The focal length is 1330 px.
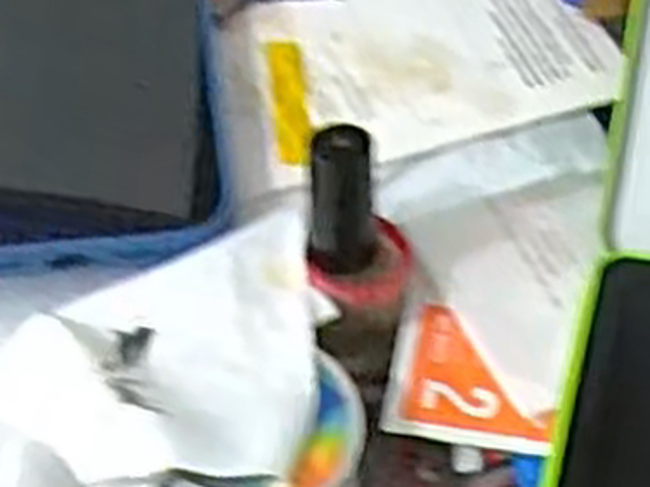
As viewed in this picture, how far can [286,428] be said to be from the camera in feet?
1.028

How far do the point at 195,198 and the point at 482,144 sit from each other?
8.3cm

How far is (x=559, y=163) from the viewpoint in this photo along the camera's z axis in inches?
15.13

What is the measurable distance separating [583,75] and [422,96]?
0.170 ft

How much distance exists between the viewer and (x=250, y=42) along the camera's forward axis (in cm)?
40.4

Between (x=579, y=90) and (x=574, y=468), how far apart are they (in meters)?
0.140

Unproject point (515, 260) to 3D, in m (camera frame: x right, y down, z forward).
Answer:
(0.053, 0.005, 0.371)

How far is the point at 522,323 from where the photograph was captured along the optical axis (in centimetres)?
35.8

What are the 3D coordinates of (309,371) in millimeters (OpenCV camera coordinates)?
(-3, 31, 326)

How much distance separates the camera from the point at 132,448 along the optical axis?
302mm

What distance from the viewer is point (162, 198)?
1.216 feet

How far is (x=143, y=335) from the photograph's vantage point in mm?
333

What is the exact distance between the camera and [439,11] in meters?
0.417

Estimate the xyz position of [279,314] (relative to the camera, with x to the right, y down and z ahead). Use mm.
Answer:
(-10, 18, 337)

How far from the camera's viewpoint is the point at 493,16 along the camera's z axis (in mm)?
416

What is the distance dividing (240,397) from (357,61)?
5.01 inches
